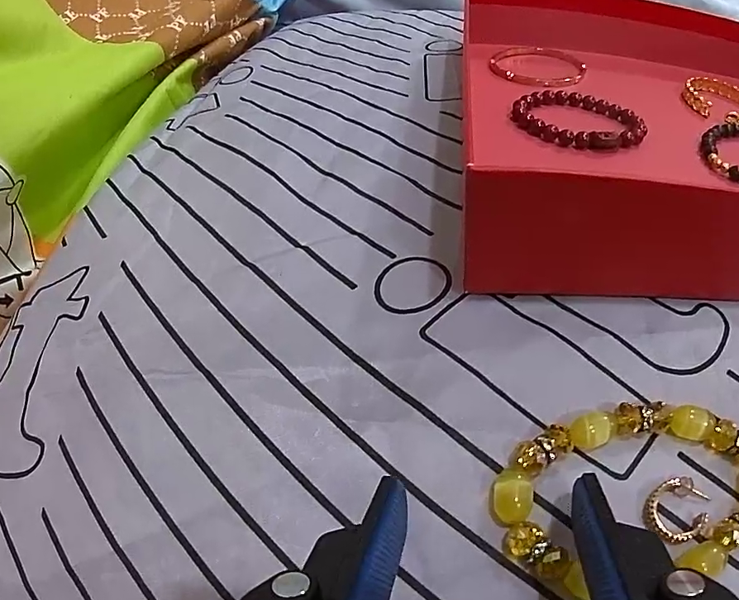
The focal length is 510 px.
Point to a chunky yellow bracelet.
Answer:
(527,488)

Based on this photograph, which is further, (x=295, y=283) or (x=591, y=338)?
(x=295, y=283)

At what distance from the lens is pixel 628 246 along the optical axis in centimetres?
13.7

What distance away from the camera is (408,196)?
0.669ft

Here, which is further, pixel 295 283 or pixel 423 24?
pixel 423 24

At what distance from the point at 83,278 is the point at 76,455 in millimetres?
85

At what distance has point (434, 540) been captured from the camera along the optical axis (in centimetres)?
11.5

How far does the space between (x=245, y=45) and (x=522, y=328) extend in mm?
381

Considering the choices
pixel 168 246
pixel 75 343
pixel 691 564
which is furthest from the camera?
pixel 168 246

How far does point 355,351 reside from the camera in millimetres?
155

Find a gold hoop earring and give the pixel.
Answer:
(672, 518)

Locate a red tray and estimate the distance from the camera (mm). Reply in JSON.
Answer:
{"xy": [719, 250], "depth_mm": 130}

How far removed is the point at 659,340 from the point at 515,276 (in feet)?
0.170

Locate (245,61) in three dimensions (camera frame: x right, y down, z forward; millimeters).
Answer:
(-97, -172, 336)

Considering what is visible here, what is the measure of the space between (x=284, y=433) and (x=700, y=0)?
0.529 meters

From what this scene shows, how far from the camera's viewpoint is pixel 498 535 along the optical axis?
0.372 ft

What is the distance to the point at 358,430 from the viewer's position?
0.452 ft

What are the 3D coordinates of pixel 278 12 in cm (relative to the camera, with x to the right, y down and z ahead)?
(-10.7, -29.0, 45.6)

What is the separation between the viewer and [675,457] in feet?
0.386

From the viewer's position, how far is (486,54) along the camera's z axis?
0.299m
